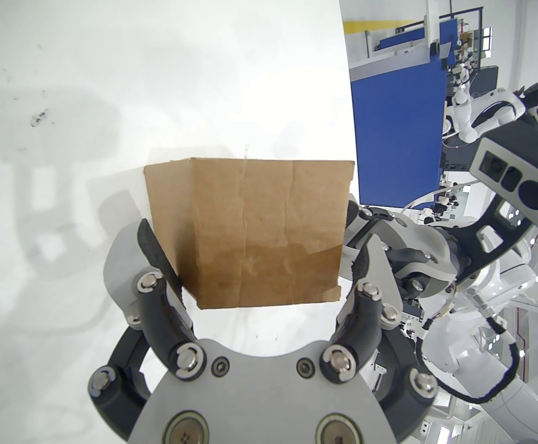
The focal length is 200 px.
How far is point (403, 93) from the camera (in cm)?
70.0
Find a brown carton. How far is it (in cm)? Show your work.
Pixel: (253, 236)
Opposite edges: (249, 159), (249, 307)
Size in pixels = 307 − 159 = 148 px
Physical size ≈ 8.0 cm
Distance from the camera = focal length × physical size ÷ size in pixels = 200 × 8.0 ÷ 148 = 10.8 cm
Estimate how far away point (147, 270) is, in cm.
8.0
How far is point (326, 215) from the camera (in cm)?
10.6
